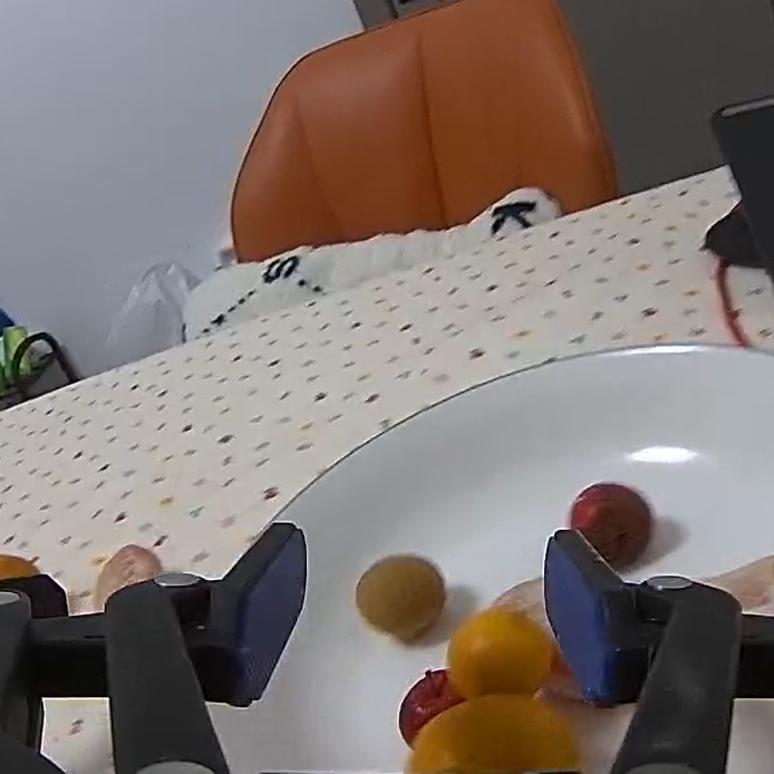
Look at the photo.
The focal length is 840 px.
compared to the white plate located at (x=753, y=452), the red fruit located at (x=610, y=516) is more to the left in this shot.
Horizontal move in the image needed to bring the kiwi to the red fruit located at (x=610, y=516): right.
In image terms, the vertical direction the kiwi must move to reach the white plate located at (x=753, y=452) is up.
